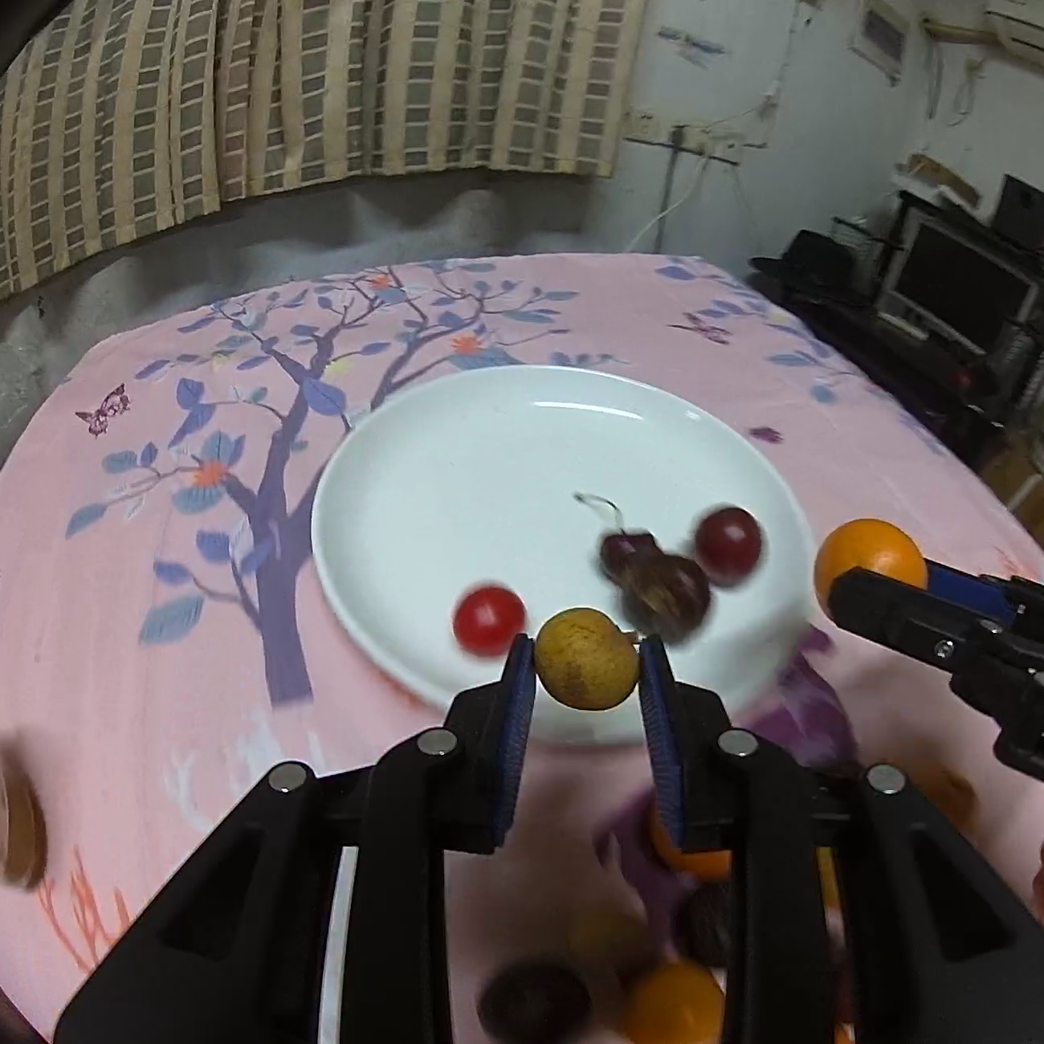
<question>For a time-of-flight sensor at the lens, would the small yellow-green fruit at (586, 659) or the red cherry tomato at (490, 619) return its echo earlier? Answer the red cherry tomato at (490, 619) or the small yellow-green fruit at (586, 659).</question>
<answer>the small yellow-green fruit</answer>
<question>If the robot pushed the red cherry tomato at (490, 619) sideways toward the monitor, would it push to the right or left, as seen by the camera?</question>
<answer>right</answer>
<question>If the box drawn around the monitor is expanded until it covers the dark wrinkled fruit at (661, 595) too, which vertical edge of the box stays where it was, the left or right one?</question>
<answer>right</answer>
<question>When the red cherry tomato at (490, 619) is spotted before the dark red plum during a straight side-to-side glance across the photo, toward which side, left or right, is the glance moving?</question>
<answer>right</answer>
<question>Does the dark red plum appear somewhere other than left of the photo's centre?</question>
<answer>yes</answer>
